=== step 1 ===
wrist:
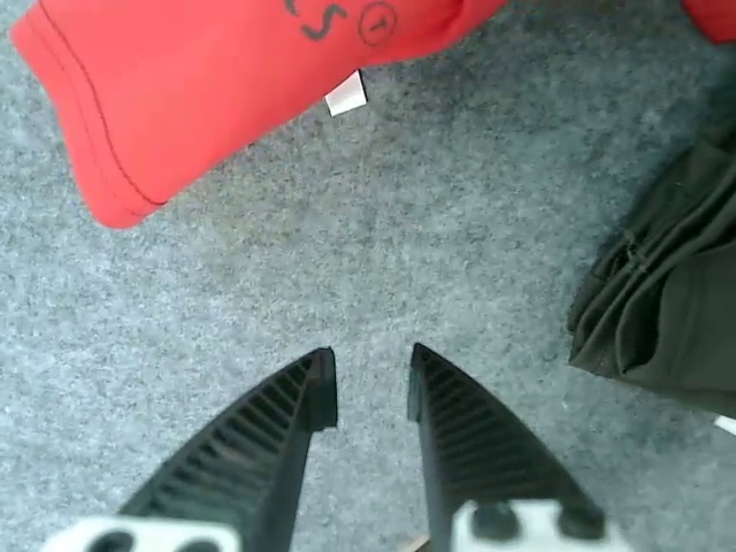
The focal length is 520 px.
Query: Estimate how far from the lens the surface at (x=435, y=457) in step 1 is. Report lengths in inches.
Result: About 3.7 inches.
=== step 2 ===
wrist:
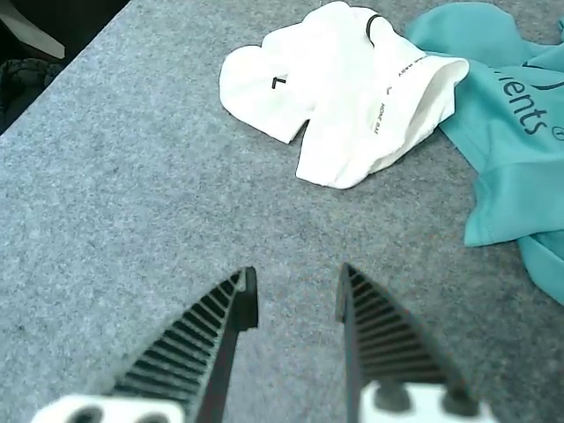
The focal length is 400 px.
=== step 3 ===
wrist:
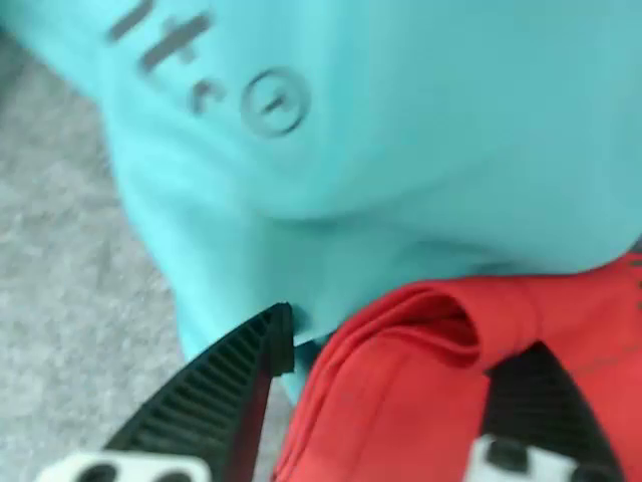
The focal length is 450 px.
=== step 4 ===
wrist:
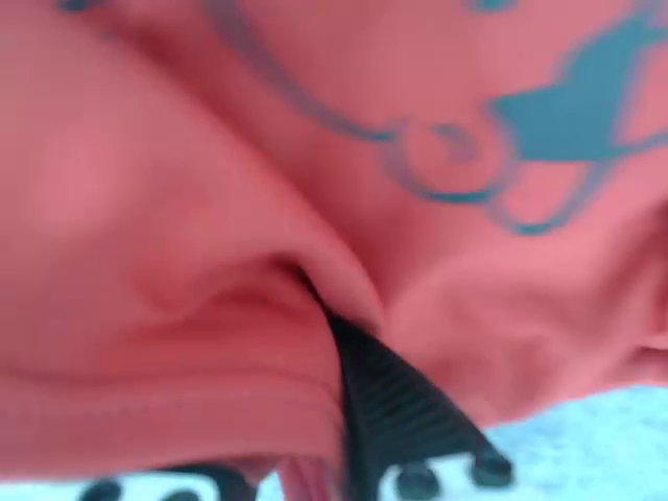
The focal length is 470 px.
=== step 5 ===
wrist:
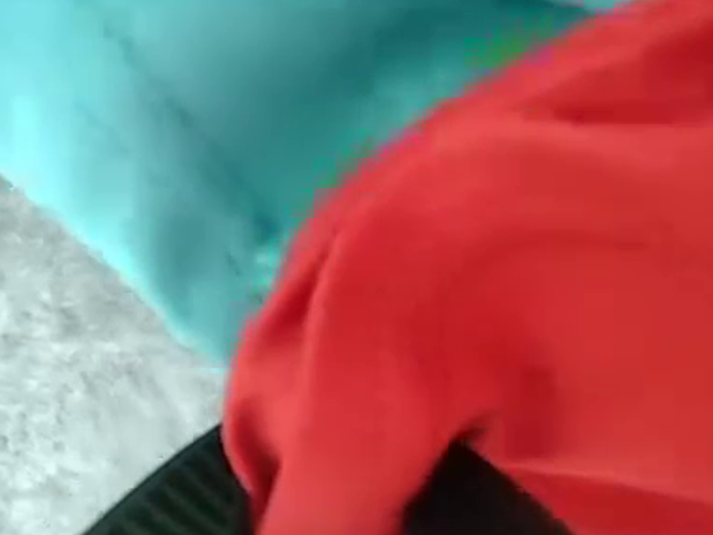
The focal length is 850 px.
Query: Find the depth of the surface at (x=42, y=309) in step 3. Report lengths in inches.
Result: Approximately 5.6 inches.
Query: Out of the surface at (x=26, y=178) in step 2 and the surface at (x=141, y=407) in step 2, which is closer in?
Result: The surface at (x=141, y=407) in step 2 is closer to the camera.
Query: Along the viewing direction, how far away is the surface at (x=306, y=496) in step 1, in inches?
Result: It's roughly 9.9 inches from the lens.
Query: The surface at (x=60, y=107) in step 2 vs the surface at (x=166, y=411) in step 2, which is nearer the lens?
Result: It's the surface at (x=166, y=411) in step 2.
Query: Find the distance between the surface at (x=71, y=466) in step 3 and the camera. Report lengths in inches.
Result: 2.9 inches from the camera.
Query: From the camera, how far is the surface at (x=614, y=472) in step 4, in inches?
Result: The surface at (x=614, y=472) in step 4 sits about 7.0 inches away.
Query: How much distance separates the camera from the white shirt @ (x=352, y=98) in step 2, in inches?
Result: The white shirt @ (x=352, y=98) in step 2 sits about 11.8 inches away.
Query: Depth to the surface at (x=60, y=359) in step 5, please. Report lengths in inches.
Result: Around 5.0 inches.
